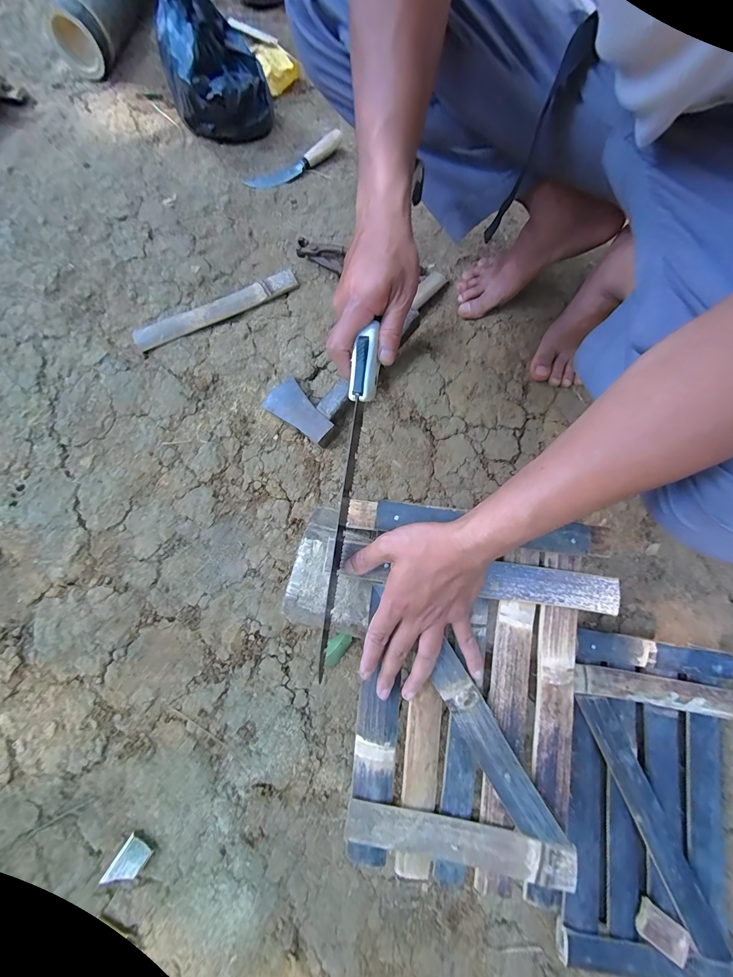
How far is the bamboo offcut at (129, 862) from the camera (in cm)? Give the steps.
Opposite edges: (136, 834), (101, 886)
Physical span across the view ~ 7.4 cm
Apparent span = sqrt((136 - 101)**2 + (886 - 834)**2) = 63 px
Focal length ~ 350 px
Depth = focal length * physical span / apparent span = 350 * 7.4 / 63 = 41.1 cm
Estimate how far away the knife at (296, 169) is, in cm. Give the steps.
Opposite edges: (249, 187), (341, 134)
Physical span across the view ~ 19.8 cm
Apparent span = sqrt((341 - 249)**2 + (187 - 134)**2) = 106 px
Depth = focal length * physical span / apparent span = 350 * 19.8 / 106 = 65.4 cm
